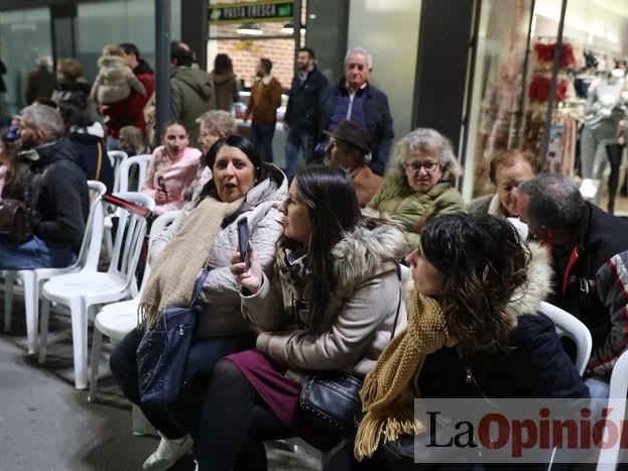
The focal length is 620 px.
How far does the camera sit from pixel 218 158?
2.26 metres

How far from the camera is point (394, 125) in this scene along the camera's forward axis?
561 centimetres

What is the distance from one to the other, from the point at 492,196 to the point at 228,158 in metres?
1.16

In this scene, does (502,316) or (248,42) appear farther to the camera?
(248,42)

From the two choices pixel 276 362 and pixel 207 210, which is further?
pixel 207 210

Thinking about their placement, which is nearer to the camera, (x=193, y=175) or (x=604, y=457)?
(x=604, y=457)

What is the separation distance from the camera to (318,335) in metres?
1.68

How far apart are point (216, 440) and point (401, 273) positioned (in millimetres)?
668

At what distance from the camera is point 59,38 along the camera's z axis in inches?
401

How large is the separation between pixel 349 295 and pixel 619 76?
404 centimetres

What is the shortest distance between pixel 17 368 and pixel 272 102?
3.76 meters

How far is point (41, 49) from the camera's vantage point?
1079 centimetres

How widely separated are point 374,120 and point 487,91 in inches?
63.7

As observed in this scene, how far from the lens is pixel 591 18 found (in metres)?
4.83

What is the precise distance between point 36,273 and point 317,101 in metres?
2.83

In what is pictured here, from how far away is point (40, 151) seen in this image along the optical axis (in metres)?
2.96

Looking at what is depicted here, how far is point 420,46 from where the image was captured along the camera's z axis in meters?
5.25

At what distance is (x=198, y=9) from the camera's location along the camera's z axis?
23.7ft

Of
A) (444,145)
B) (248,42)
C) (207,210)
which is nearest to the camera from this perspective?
(207,210)

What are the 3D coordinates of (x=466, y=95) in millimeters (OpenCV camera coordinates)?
(1266, -1165, 5197)

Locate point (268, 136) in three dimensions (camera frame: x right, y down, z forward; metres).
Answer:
(-0.45, -0.97, 6.12)

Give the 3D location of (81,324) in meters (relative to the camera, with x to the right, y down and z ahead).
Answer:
(-1.00, 0.38, 2.67)

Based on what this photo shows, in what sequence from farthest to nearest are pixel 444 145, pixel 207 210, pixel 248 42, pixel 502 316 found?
pixel 248 42 → pixel 444 145 → pixel 207 210 → pixel 502 316
